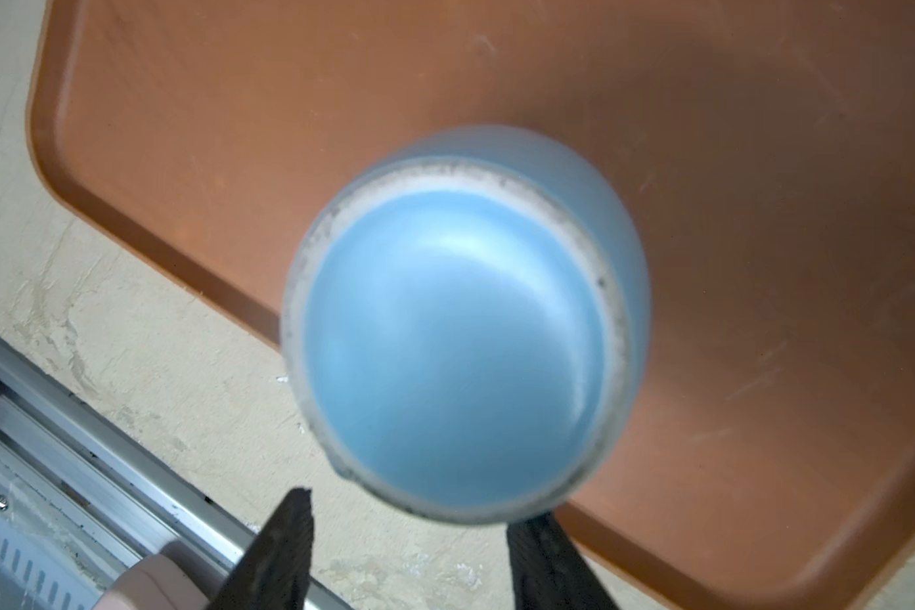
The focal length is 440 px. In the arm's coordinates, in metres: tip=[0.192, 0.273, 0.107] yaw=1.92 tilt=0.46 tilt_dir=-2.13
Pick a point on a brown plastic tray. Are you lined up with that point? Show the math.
Brown plastic tray: pixel (780, 46)
Going straight down, the gripper lands at: (470, 375)
Offset right in the image ≈ 0.096 m
Offset up in the image ≈ 0.108 m
Image right, in the arm's axes = (cos(yaw), sin(yaw)) = (cos(1.92), sin(1.92)) = (-0.342, 0.940)
Image up, in the arm's axes = (-sin(yaw), cos(yaw)) = (-0.940, -0.342)
Move = offset right × image right + offset up × image up = 0.096 × (-0.342, 0.940) + 0.108 × (-0.940, -0.342) = (-0.134, 0.053) m
Goal = tip + move = (0.192, 0.273) + (-0.134, 0.053) = (0.058, 0.326) m
Length of the move = √((-0.134)² + 0.053²) = 0.144 m
Lined up (within 0.02 m)? 0.144 ≥ 0.02, so no
